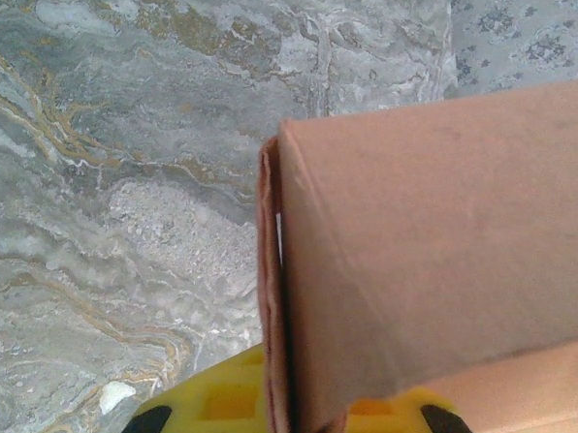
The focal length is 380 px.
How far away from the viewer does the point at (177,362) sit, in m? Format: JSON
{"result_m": 0.262}
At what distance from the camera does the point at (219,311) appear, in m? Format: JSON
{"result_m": 0.285}
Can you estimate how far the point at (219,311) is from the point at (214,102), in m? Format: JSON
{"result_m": 0.154}
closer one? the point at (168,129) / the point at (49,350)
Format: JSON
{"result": "point at (49,350)"}
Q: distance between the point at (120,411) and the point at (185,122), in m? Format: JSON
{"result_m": 0.191}
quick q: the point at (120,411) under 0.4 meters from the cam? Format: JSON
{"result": true}
